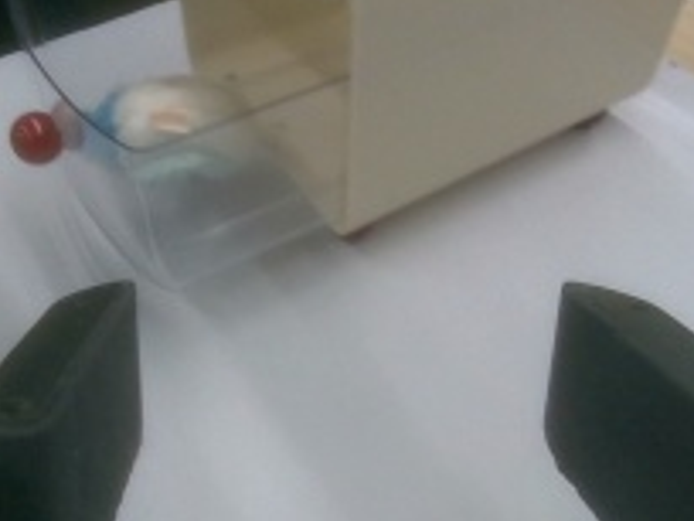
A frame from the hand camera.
Which is nearest the camera out of the red knob @ (35, 134) and pixel (491, 226)? Answer in a sentence. When the red knob @ (35, 134) and pixel (491, 226) are compared by distance to the camera, the closer is the red knob @ (35, 134).
Which is nearest the camera out of pixel (648, 389) and pixel (290, 325)? Answer in a sentence. When pixel (648, 389) and pixel (290, 325) are compared by distance to the camera, the closer is pixel (648, 389).
Which is nearest the camera out of pixel (501, 338) and pixel (318, 481)? Answer in a sentence. When pixel (501, 338) and pixel (318, 481) are compared by distance to the camera, the closer is pixel (318, 481).
Give me the depth of pixel (369, 287). [inches] A rough figure will do. Answer in a sentence. The camera sees pixel (369, 287) at a depth of 11 inches.
What is the direct line distance between pixel (501, 338) and the red knob @ (35, 134) (inches)? A rough figure will do. Answer in a sentence. From pixel (501, 338) to the red knob @ (35, 134) it is 7 inches.
how far away is pixel (369, 287) from pixel (491, 226)
[inches] A rough figure will do. Tell me briefly. Straight-line distance, pixel (491, 226) to pixel (369, 287): 2 inches.
Find the depth of pixel (522, 28). [inches] A rough figure will do. Answer in a sentence. The depth of pixel (522, 28) is 10 inches.
